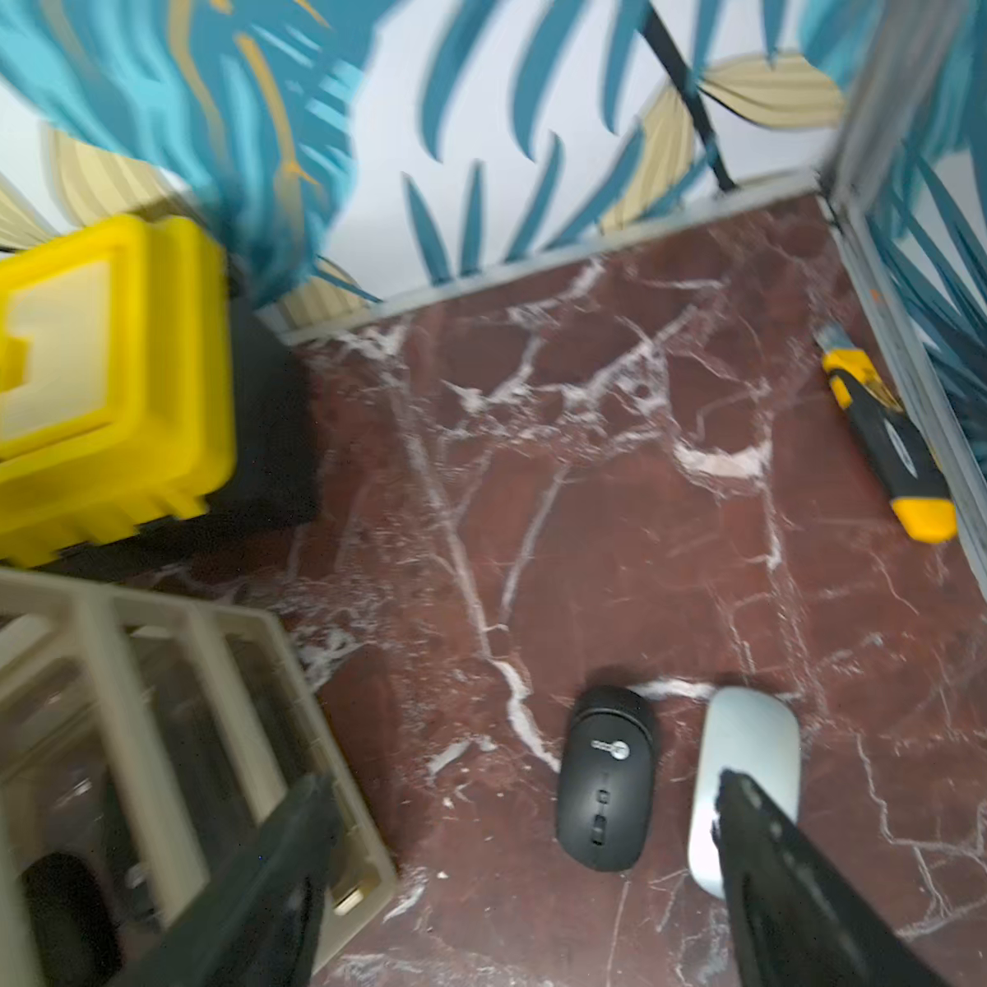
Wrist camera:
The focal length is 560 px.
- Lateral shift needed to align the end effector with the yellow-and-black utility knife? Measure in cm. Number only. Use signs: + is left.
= -23.8
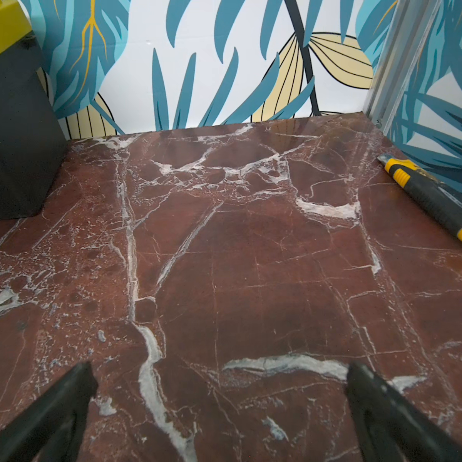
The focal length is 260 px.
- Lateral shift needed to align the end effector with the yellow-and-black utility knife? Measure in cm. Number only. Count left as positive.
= -21.6
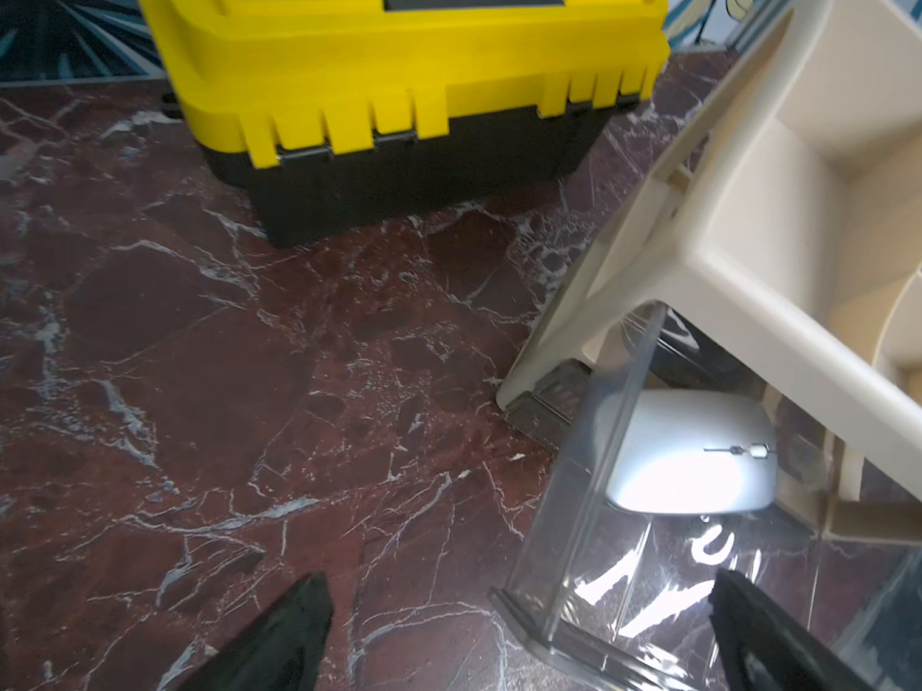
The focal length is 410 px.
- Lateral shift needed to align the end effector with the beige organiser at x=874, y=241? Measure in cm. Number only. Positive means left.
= -17.3
